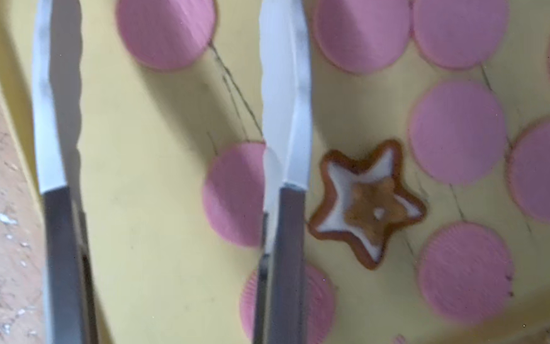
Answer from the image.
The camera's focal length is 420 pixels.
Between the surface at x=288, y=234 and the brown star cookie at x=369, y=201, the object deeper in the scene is the brown star cookie at x=369, y=201.
